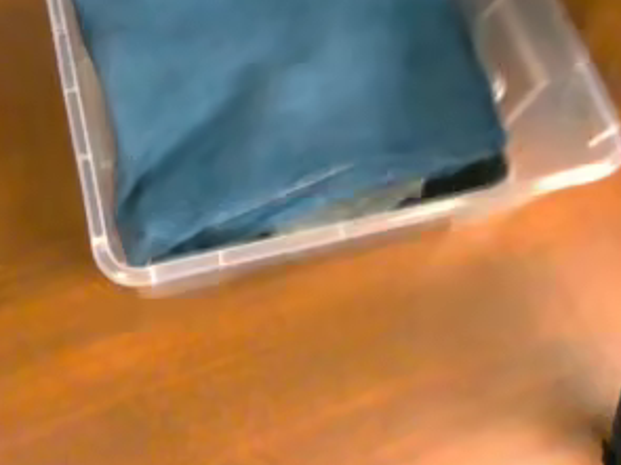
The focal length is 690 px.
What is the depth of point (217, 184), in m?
0.46
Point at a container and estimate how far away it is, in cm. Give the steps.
Location: (59, 5)
Edge pixels: (67, 117), (570, 25)
Apparent size = √((570 − 67)² + (117 − 25)²) = 511 px
Actual size ≈ 38.5 cm
Depth = focal length × actual size ÷ apparent size = 690 × 38.5 ÷ 511 = 52.0 cm
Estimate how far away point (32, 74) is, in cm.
59.4
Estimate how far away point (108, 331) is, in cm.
52.4
